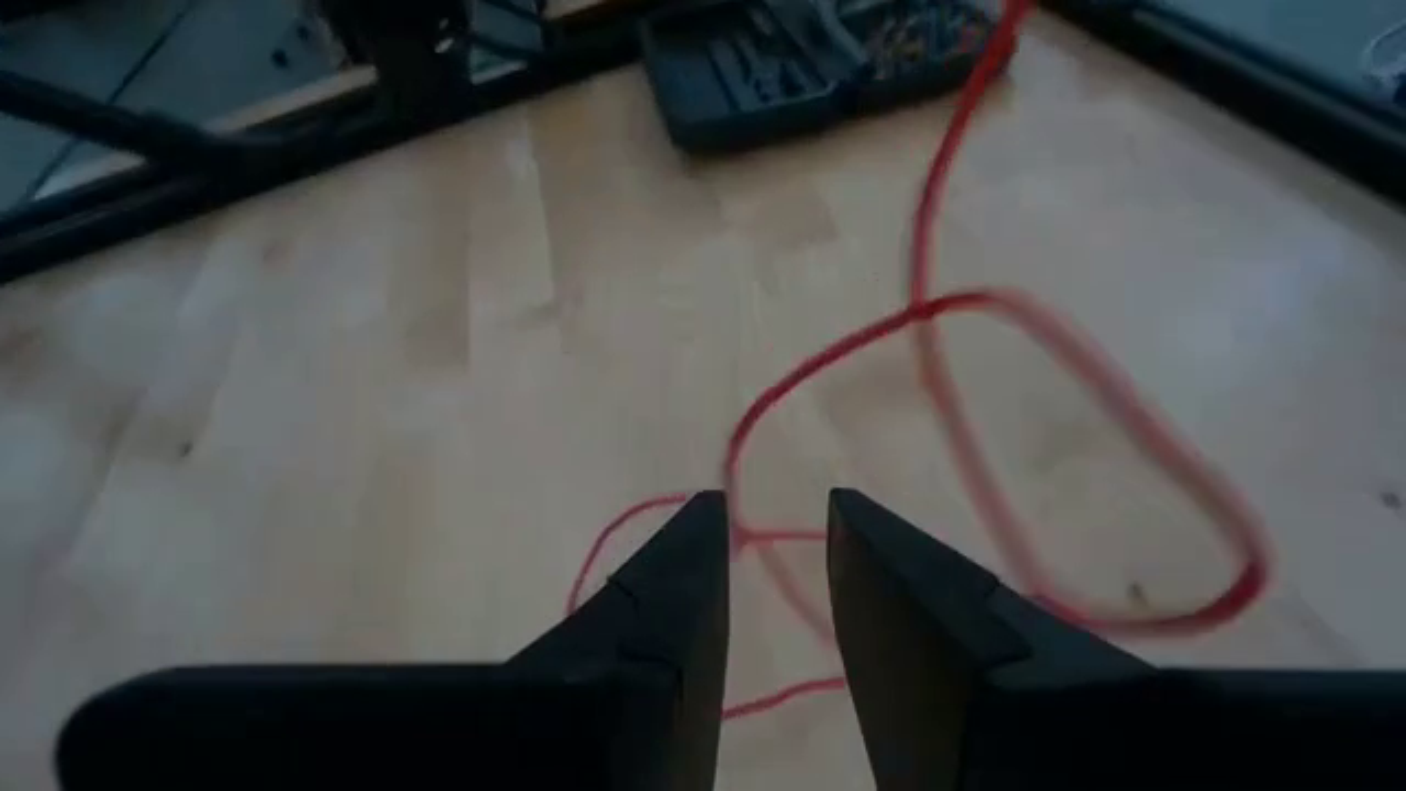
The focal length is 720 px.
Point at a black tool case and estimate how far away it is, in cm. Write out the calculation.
Position in the image: (763, 67)
Opposite edges: (649, 75), (965, 75)
Size in the image = 965 - 649 = 316 px
Physical size ≈ 16.9 cm
Depth = focal length × physical size / size in the image = 720 × 16.9 / 316 = 38.5 cm
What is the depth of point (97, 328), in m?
0.41
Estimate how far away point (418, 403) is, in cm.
29.9
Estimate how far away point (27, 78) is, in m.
0.42
